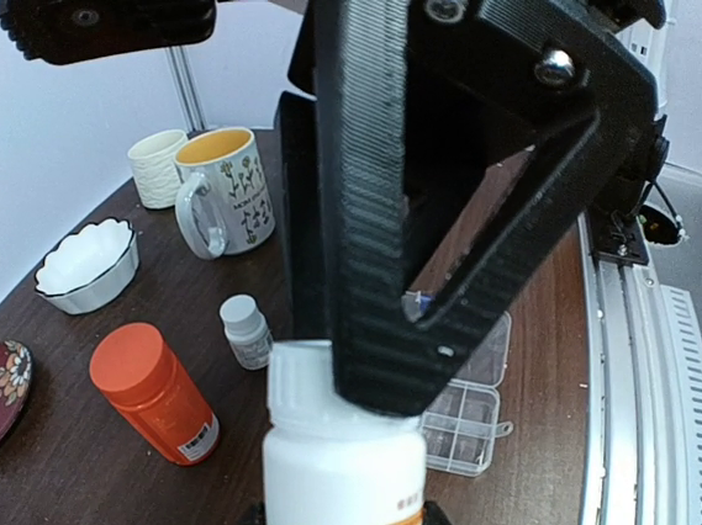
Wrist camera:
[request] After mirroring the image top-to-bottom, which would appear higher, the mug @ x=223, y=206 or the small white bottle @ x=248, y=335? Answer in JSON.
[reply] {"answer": "the small white bottle"}
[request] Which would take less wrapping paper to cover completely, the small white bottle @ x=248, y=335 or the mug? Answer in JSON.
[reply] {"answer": "the small white bottle"}
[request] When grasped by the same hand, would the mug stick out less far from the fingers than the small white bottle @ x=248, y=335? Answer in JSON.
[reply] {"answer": "no"}
